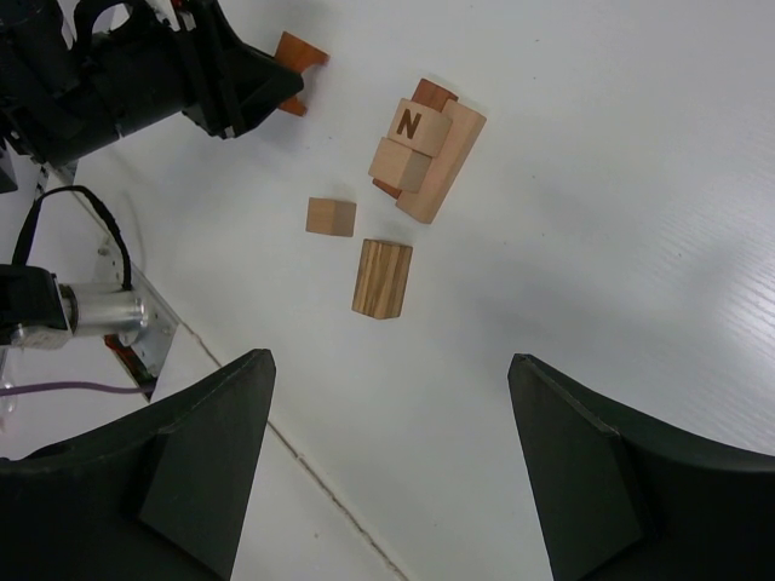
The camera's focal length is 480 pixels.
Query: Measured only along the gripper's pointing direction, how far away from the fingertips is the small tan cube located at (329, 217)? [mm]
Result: 229
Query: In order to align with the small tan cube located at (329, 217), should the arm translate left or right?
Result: left
